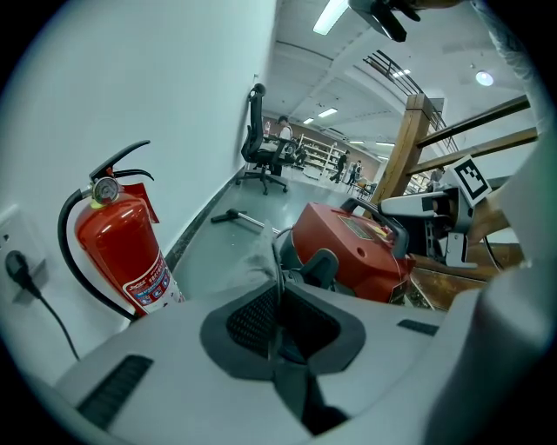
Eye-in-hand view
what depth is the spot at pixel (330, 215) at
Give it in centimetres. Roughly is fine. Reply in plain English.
It's roughly 19 cm from the lens.
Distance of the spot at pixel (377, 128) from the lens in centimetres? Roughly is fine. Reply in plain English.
Looks like 336 cm.
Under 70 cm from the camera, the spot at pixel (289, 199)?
No.
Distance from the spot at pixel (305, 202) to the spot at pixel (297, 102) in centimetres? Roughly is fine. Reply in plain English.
Around 458 cm.
